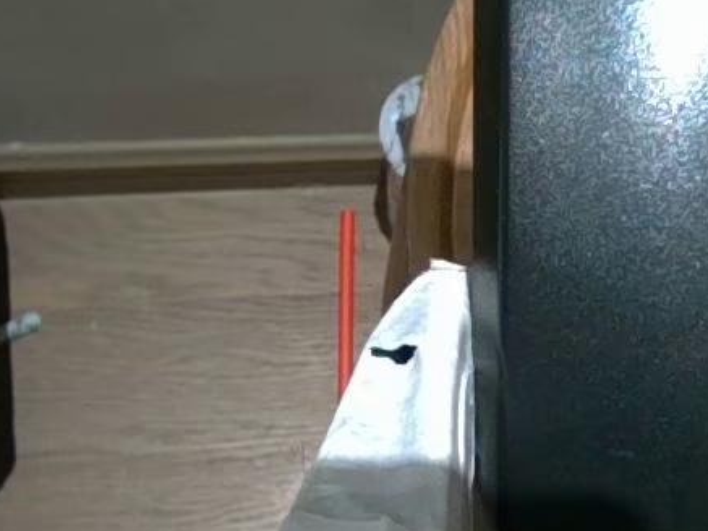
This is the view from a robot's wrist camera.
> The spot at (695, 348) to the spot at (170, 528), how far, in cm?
They're about 87.9 centimetres apart.
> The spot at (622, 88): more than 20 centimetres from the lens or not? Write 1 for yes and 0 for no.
0
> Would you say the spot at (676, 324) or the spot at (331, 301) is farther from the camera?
The spot at (331, 301) is more distant.
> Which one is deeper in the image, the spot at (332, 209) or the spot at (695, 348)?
Looks like the spot at (332, 209).
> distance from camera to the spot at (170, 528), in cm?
Its depth is about 92.0 centimetres.
